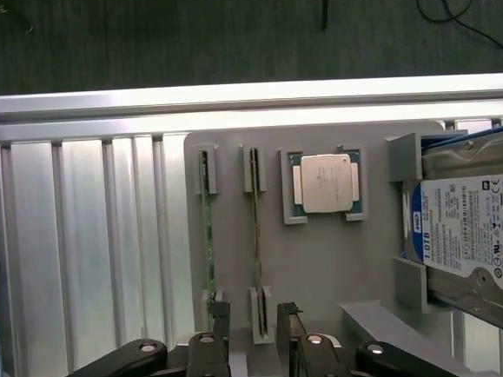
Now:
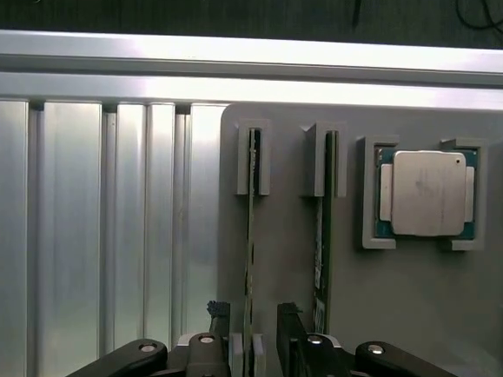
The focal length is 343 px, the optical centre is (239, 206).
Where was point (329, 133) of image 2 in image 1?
[252, 150]
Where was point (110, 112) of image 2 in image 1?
[108, 144]
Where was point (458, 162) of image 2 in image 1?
[344, 160]
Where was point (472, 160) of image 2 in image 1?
[355, 158]
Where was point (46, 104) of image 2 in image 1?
[63, 143]
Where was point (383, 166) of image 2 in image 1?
[294, 167]
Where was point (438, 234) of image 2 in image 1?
[335, 210]
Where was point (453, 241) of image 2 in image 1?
[347, 215]
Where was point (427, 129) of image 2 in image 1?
[327, 138]
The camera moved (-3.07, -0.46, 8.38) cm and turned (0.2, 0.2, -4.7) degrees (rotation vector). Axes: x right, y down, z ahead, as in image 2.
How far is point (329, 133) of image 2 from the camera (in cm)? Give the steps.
In image 1: (252, 150)
Lens distortion: small
Without the rotation = (252, 150) rotated by (-0.2, -0.2, 4.7) degrees = (255, 152)
Disparity in x = 255 - 329 = -74 px
Pixels from centre = 255 - 239 = 16 px
Depth = (focal length * move right - pixels from centre * move ahead) / disparity = (343 * (-3.07) - 16 * 8.38) / (-74) = (-1053.01 - 134.08) / (-74) = -1187.09 / (-74) = 16.0 cm
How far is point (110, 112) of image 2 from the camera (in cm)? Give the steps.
In image 1: (108, 144)
Lens distortion: small
Without the rotation = (108, 144) rotated by (-0.2, -0.2, 4.7) degrees = (112, 135)
Disparity in y = 135 - 112 = 23 px
Pixels from centre = 135 - 206 = -71 px
Depth = (focal length * move down - pixels from centre * move ahead) / disparity = (343 * (-0.46) - (-71) * 8.38) / 23 = (-157.78 - (-594.98)) / 23 = 437.2 / 23 = 19.0 cm
